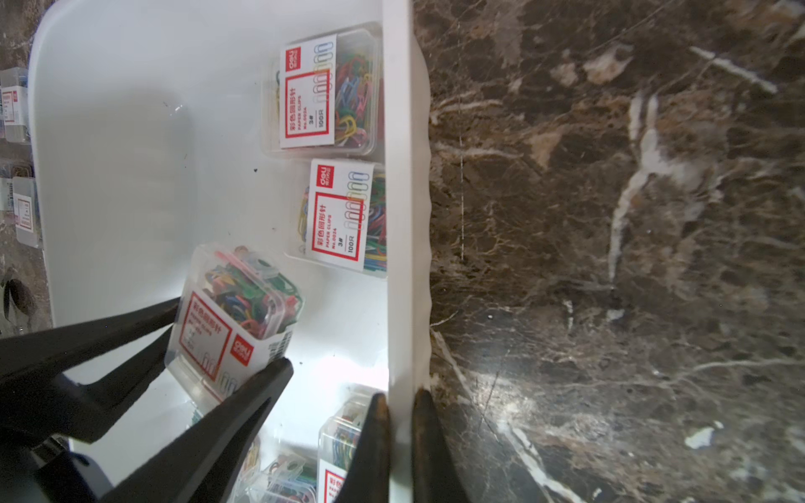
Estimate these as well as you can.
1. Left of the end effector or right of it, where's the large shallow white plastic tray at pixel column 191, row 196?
left
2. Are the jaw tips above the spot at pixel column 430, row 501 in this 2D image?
yes
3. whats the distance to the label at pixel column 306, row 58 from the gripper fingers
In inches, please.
6.0 inches
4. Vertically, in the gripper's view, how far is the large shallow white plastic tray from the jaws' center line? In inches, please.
up by 1.0 inches
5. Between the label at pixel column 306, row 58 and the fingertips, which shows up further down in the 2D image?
the fingertips
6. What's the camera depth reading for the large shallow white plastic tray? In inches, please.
8.5 inches
